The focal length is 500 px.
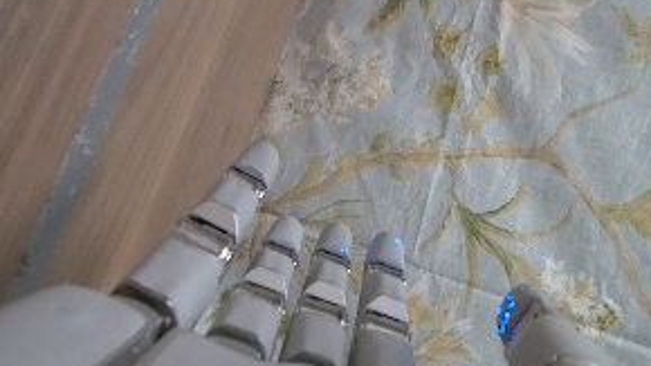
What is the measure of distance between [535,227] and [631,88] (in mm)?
153

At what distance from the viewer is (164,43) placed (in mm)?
238

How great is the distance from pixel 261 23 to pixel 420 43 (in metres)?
0.168

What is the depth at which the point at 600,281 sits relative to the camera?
0.439 metres

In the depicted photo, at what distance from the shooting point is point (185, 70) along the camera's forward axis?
27.1 cm

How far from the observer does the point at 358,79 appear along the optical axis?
1.592 feet

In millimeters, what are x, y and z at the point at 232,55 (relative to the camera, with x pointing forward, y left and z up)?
(345, 60, 76)

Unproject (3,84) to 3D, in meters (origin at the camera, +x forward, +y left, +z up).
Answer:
(0.142, 0.086, 0.023)

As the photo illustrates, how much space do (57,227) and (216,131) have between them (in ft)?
0.594

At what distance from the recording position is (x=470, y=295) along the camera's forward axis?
17.19 inches

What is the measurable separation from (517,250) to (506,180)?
0.198 feet

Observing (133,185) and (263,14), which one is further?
(263,14)

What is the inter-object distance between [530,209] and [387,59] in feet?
0.617

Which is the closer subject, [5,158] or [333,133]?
[5,158]

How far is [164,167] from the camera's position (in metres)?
0.281

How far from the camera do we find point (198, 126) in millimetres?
320

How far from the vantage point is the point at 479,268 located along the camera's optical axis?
44.1cm

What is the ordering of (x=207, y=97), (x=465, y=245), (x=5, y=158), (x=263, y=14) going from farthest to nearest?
1. (x=465, y=245)
2. (x=263, y=14)
3. (x=207, y=97)
4. (x=5, y=158)

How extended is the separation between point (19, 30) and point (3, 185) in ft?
0.134

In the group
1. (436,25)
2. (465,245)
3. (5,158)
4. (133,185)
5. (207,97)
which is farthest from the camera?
(436,25)

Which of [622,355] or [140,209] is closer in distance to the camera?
[140,209]

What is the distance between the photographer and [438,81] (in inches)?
18.88

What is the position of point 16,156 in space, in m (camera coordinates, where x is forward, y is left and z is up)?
(0.155, 0.091, 0.006)
